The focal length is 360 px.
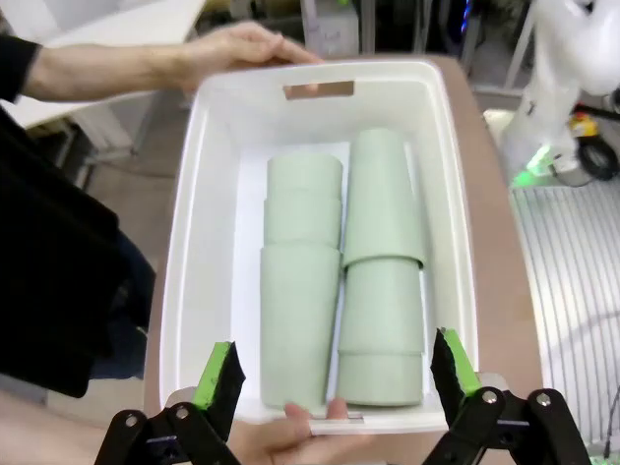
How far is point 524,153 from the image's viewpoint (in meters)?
0.715

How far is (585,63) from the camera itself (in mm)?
437

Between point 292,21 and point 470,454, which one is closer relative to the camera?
point 470,454

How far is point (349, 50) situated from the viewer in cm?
181.1

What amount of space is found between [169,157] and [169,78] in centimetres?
172.4

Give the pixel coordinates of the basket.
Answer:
(202,242)

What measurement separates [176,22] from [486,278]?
114.2 centimetres

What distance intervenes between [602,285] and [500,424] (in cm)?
80.0

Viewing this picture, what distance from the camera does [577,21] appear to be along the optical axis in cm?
42.6

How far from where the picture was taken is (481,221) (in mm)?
550

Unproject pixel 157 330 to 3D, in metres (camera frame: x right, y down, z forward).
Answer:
(-0.238, 0.153, 0.509)

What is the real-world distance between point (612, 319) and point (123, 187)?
223.9 cm

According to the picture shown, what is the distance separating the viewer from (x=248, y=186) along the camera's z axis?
0.423m

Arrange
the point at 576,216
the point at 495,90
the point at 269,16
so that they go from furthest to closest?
the point at 269,16, the point at 495,90, the point at 576,216

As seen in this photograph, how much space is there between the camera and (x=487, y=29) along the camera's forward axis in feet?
7.314

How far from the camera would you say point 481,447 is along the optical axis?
0.240ft

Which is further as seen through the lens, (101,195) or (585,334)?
(101,195)

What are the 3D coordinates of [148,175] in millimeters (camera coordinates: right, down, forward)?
(-933, -332, 1897)
